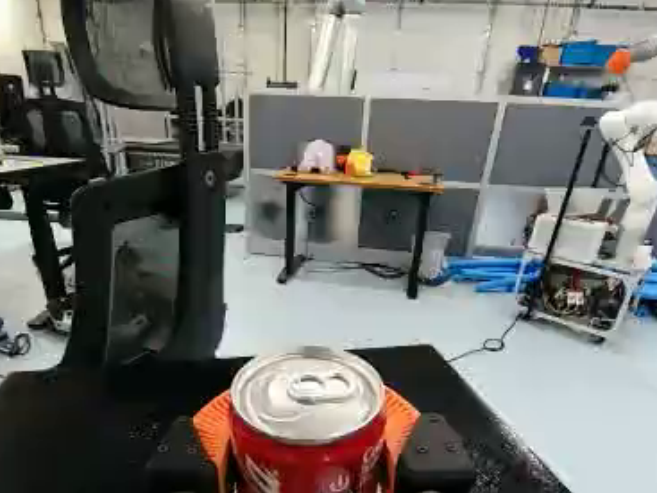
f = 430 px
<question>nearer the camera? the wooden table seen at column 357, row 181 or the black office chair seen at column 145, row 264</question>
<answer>the black office chair</answer>
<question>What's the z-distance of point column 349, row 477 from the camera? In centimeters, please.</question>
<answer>13.6 cm</answer>
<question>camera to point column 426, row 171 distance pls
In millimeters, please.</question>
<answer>3181 mm</answer>
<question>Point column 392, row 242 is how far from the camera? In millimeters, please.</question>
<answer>3318 mm</answer>
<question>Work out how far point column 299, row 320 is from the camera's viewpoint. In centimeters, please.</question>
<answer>247.3 cm</answer>
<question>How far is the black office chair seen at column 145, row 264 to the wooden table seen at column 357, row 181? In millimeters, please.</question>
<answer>2188 mm</answer>
